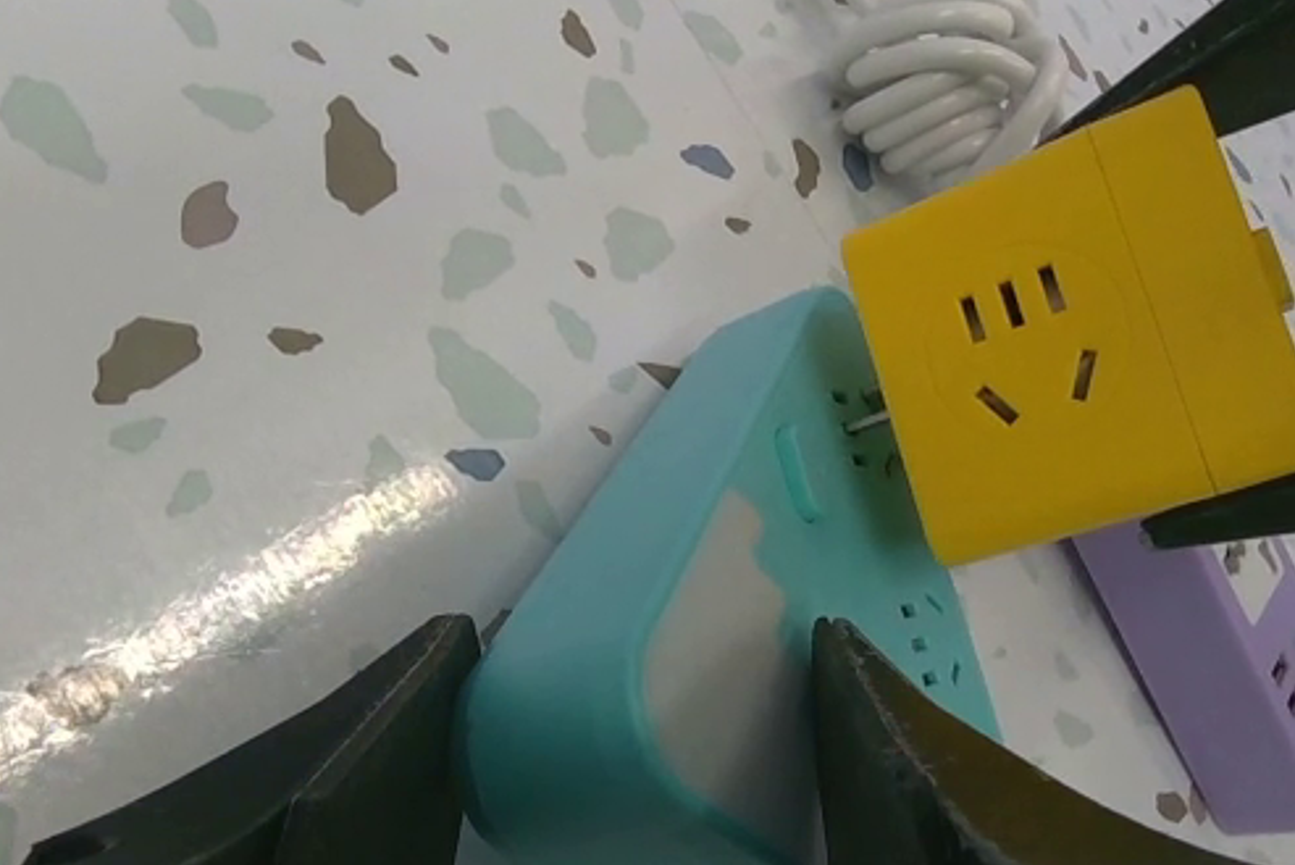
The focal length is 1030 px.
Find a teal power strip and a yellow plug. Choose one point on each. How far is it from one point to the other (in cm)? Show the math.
Teal power strip: pixel (636, 750), depth ≈ 11.4 cm
Yellow plug: pixel (1086, 356), depth ≈ 15.1 cm
Gap in the image plane ≈ 8.0 cm
Depth gap = 15.1 - 11.4 = 3.7 cm
Straight-line distance = √(gap in the image plane² + depth gap²) = √(8.0² + 3.7²) = 8.8 cm
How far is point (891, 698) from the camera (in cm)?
10.7
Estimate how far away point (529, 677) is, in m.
0.123
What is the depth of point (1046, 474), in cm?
15.3
